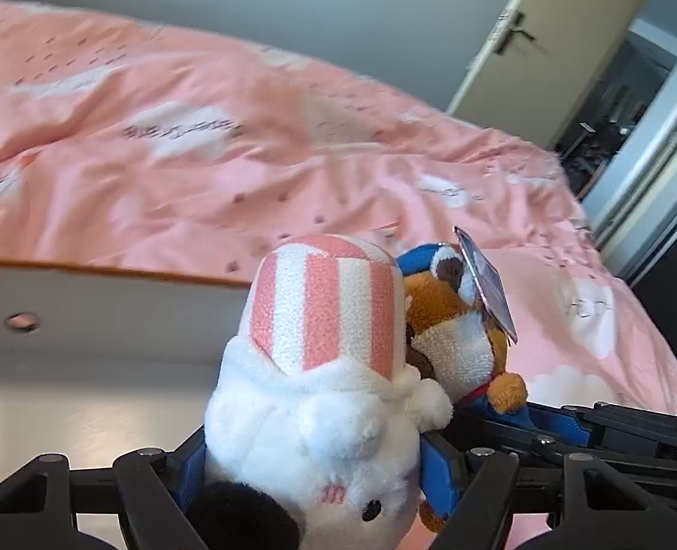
How much distance separates the camera from the surface at (539, 159)? -> around 1.276 metres
How much distance separates the camera from the surface at (317, 99)? -> around 0.822 metres
How much distance separates the camera from the surface at (647, 149)? -> around 2.594 metres
How much distance separates the camera from the surface at (80, 497)? -> around 0.073 metres
How much distance separates the camera from the surface at (396, 83)? -> around 1.971 metres
How much distance separates the camera from the surface at (549, 350)? -> around 0.444 metres
How far back from the lens is the surface at (18, 456)? -> around 0.241 metres
Length of the straight line joining the surface at (549, 350) and the surface at (647, 149)? -> around 3.115 metres
